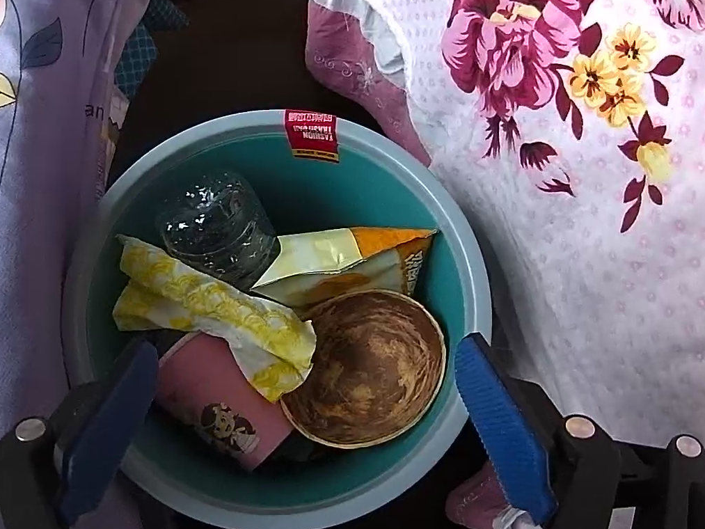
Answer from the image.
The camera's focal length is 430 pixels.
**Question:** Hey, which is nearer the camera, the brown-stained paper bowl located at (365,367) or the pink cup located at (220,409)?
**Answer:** Looks like the pink cup.

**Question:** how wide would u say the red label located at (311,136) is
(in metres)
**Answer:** Best guess: 0.031 metres.

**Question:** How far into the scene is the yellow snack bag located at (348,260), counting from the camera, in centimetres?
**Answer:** About 24.1 centimetres.

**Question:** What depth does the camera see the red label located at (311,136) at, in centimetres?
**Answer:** About 25.3 centimetres from the camera.

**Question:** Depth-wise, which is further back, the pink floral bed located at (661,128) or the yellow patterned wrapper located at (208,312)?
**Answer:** I'd go with the yellow patterned wrapper.

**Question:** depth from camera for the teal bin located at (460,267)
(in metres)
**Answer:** 0.222 metres or so.

